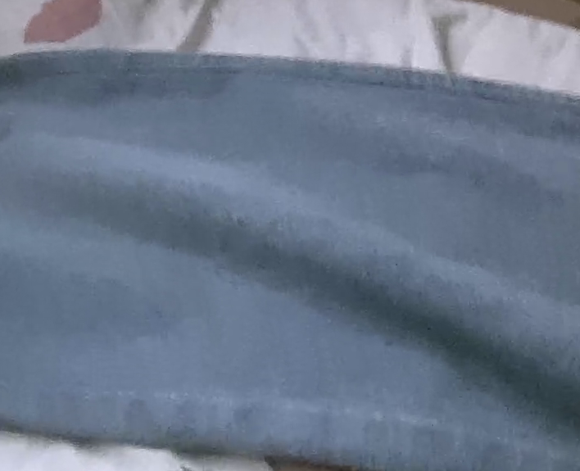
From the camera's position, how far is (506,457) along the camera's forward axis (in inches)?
7.26

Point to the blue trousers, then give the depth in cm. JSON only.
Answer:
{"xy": [362, 265], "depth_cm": 25.0}

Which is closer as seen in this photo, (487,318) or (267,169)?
(487,318)

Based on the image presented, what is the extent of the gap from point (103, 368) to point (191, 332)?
1.77 inches

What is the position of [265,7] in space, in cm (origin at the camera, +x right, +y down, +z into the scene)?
(-1.7, -17.1, 43.4)

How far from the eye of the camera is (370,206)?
0.885 ft

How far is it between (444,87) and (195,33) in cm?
20.0

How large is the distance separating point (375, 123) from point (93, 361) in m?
0.178

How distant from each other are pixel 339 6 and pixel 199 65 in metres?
0.107

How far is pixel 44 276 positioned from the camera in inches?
12.10

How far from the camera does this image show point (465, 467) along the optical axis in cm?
18.6

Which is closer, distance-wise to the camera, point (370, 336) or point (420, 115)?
point (370, 336)

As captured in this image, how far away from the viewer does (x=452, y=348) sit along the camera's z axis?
21.6 centimetres

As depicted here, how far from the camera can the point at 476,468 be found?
0.185 metres

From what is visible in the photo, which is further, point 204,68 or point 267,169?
point 204,68

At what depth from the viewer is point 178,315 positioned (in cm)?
26.3

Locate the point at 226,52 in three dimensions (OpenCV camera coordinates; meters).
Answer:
(-0.042, -0.127, 0.408)

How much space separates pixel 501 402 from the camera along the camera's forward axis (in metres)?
0.197
